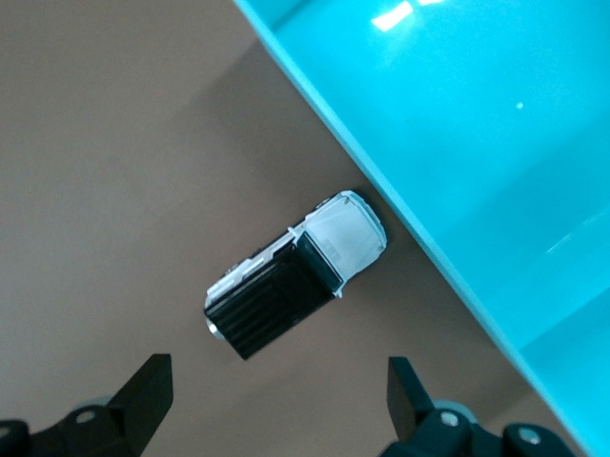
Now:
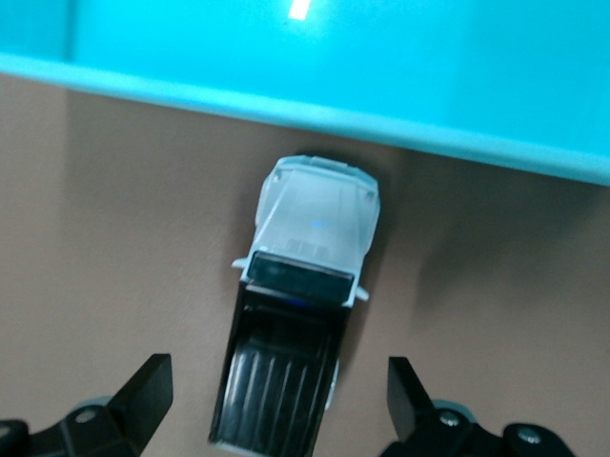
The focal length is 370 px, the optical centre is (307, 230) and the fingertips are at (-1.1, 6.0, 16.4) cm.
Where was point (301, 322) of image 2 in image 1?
[305, 286]
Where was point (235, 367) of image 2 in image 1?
[252, 283]
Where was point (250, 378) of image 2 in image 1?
[255, 295]
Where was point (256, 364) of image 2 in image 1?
[265, 290]
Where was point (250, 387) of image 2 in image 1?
[251, 299]
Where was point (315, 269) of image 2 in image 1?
[327, 264]
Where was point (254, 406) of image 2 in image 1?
[246, 310]
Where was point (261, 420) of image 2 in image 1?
[242, 320]
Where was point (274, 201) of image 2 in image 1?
[333, 213]
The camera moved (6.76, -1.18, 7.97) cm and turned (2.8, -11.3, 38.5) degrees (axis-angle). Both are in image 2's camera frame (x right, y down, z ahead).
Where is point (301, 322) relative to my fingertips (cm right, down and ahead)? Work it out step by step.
In image 1: (305, 286)
Lens distortion: small
Without the rotation = (305, 286) rotated by (-2.8, 11.3, -38.5) degrees = (417, 270)
Shift in x = 417 − 301 = 116 px
Pixels from centre = 417 − 307 = 110 px
Depth = (focal length × move right − pixels from centre × move ahead) / shift = (370 × 6.76 − 110 × 7.97) / 116 = (2501.2 − 876.7) / 116 = 1624.5 / 116 = 14.0 cm
Right of the camera = (x − centre x) × depth / focal length = (301 − 307) × 14.0 / 370 = -0.2 cm
Down from the camera = (y − centre y) × depth / focal length = (322 − 230) × 14.0 / 370 = 3.5 cm
Offset = (right, down, depth) − fingertips = (-0.2, 3.5, 14.0) − (-1.1, 6.0, 16.4) = (0.9, -2.5, -2.4) cm
Between the fingers? no
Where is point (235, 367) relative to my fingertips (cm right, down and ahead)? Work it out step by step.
In image 1: (252, 283)
Lens distortion: small
Without the rotation = (252, 283) rotated by (-2.8, 11.3, -38.5) degrees = (371, 300)
Shift in x = 371 − 235 = 136 px
Pixels from centre = 371 − 307 = 64 px
Depth = (focal length × move right − pixels from centre × move ahead) / shift = (370 × 6.76 − 64 × 7.97) / 136 = (2501.2 − 510.08) / 136 = 1991.12 / 136 = 14.6 cm
Right of the camera = (x − centre x) × depth / focal length = (235 − 307) × 14.6 / 370 = -2.8 cm
Down from the camera = (y − centre y) × depth / focal length = (367 − 230) × 14.6 / 370 = 5.4 cm
Offset = (right, down, depth) − fingertips = (-2.8, 5.4, 14.6) − (-1.1, 6.0, 16.4) = (-1.7, -0.6, -1.8) cm
Between the fingers? yes
